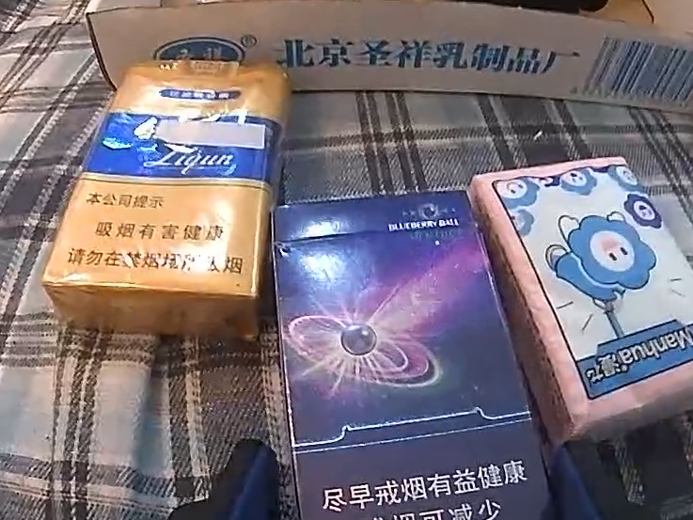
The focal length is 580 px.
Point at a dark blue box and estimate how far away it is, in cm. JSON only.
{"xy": [422, 492], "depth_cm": 10.7}
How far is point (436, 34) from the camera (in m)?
0.17
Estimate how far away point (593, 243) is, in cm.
13.7
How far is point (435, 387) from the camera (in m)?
0.12
